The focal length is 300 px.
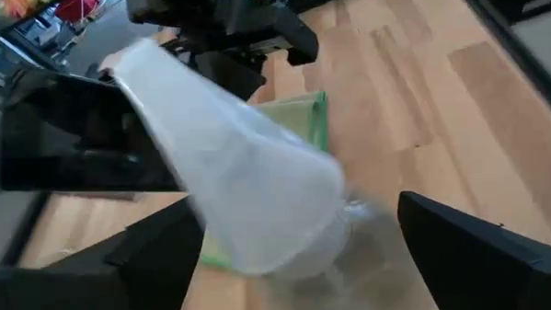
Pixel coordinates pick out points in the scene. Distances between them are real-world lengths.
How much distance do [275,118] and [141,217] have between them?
0.23 m

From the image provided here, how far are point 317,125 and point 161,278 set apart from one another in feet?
1.00

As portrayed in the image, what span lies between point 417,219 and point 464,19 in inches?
14.98

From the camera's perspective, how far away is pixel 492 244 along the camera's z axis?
0.216 ft

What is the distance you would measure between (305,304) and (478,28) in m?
0.37

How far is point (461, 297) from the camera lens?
0.247 feet

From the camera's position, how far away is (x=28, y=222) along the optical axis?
50.7cm

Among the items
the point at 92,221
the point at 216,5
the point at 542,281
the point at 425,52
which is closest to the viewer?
the point at 542,281

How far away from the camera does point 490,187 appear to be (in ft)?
0.84

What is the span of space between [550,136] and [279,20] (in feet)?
0.84

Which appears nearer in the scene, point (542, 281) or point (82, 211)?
point (542, 281)

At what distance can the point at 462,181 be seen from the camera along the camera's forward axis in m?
0.27

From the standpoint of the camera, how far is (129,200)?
0.44 metres

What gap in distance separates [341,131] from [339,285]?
17.0cm

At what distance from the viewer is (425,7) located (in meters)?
0.40

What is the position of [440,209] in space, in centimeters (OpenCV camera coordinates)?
(4.9, 1.6, 8.7)

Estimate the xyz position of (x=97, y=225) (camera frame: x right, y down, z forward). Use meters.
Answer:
(-0.268, 0.107, 0.447)

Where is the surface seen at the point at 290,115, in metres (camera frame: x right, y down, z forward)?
(0.019, -0.052, 0.393)

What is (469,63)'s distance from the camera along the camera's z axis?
32.8cm

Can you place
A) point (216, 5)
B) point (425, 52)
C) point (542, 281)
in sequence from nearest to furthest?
point (542, 281)
point (216, 5)
point (425, 52)

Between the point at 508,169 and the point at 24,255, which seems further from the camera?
the point at 24,255

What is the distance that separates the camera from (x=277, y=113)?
1.324ft

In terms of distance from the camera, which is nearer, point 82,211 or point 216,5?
point 216,5
